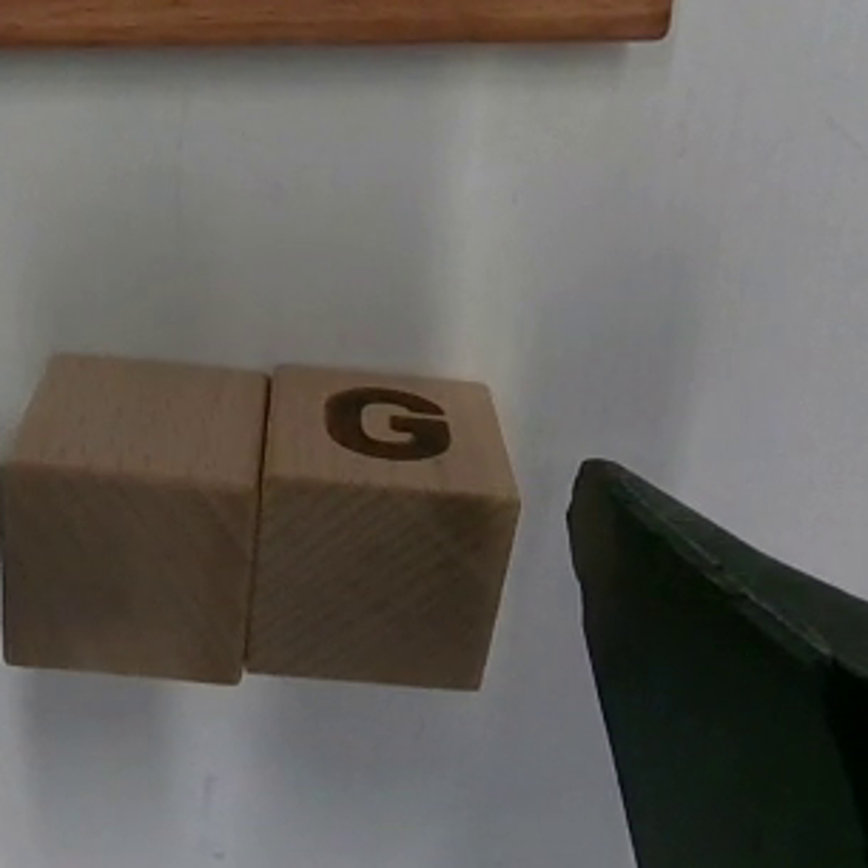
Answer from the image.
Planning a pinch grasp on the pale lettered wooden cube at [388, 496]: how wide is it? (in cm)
2.9 centimetres.
